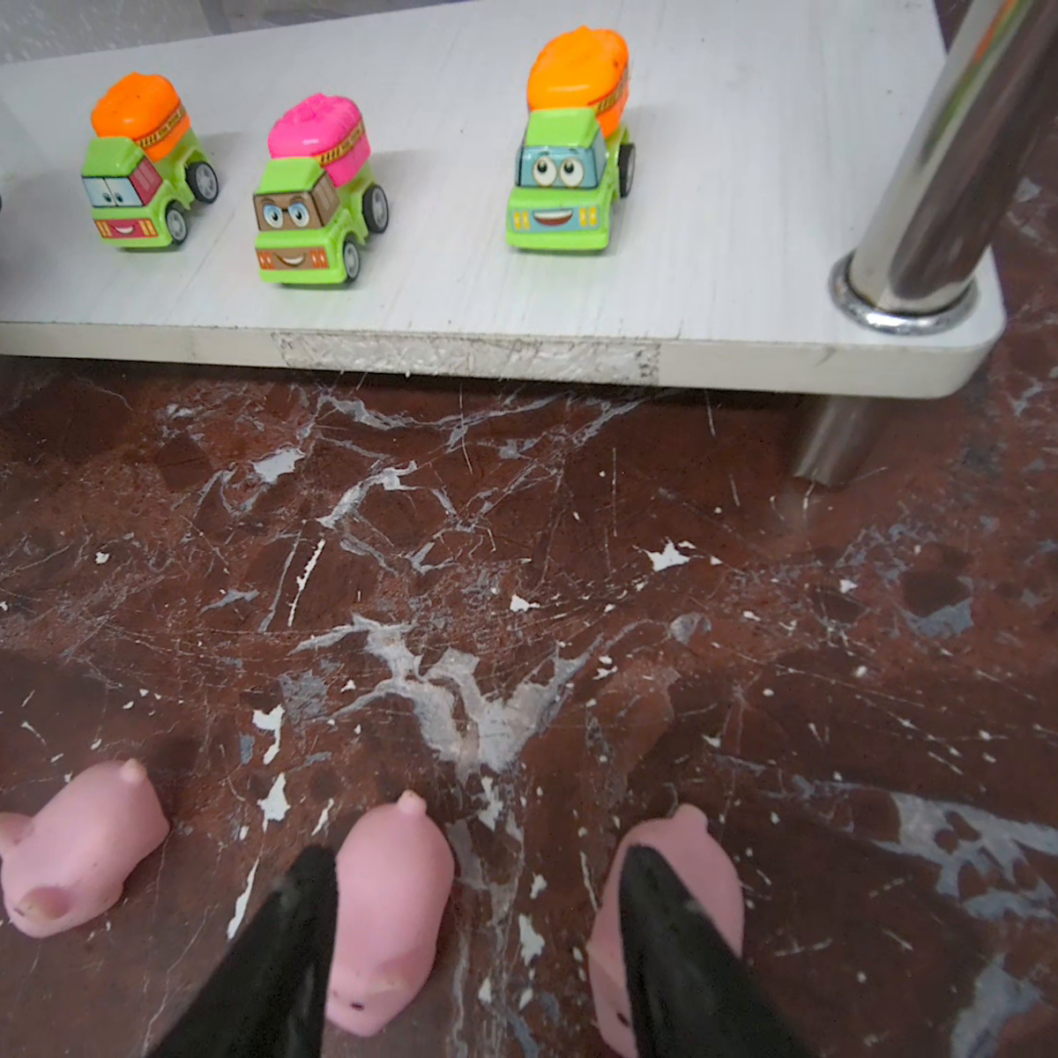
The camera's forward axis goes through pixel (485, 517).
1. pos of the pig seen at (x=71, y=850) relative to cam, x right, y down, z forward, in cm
(-10.8, 8.1, 16.2)
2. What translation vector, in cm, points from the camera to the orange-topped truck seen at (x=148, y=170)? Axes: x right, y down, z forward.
(-11.0, -11.7, 20.5)
